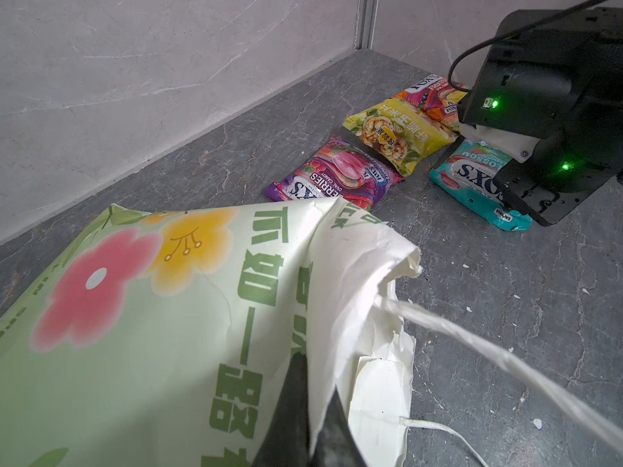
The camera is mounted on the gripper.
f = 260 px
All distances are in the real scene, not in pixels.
Please determine how far apart the spot at <153, 247> and the spot at <565, 229> are.
18.3 in
Is the gap between the camera and the spot at <278, 387> smaller than 2 in? True or false?
false
Looking at this photo, what's the depth of the spot at <366, 175>?
13.8 in
Find the distance between the spot at <565, 229> and the camera.
13.5 in
Which is nearer to the camera, would you say: the spot at <612, 212> or the spot at <153, 247>?
the spot at <153, 247>
Between the spot at <85, 122> and the spot at <80, 381>, which is further from where the shot was taken?
the spot at <85, 122>
Measure how far the spot at <80, 381> and the spot at <278, 387> are from each other.
3.4 in
